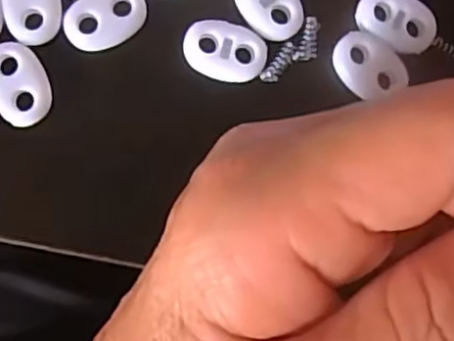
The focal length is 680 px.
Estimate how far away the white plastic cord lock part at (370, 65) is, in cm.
18.9
